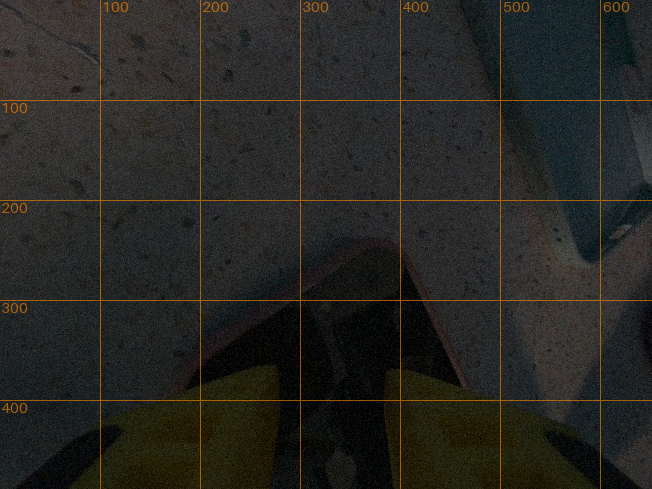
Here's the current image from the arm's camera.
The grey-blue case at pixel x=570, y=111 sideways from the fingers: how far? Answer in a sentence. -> For the fingers to line up with the grey-blue case at pixel x=570, y=111, the hand should shift 9.8 cm to the right.
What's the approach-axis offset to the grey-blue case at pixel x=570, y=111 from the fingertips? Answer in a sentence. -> Along the gripper's pointing direction, the grey-blue case at pixel x=570, y=111 lies ahead of the fingertips by 10.3 cm.
